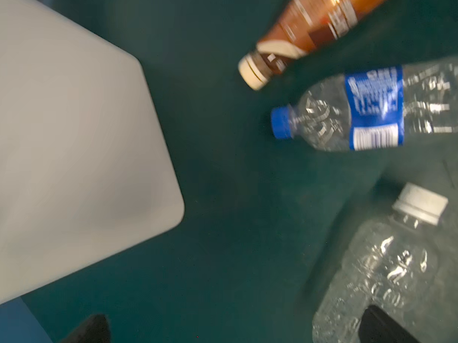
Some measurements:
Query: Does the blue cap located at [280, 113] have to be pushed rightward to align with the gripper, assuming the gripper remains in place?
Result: nope
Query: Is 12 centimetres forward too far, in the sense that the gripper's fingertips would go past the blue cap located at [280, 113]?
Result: nope
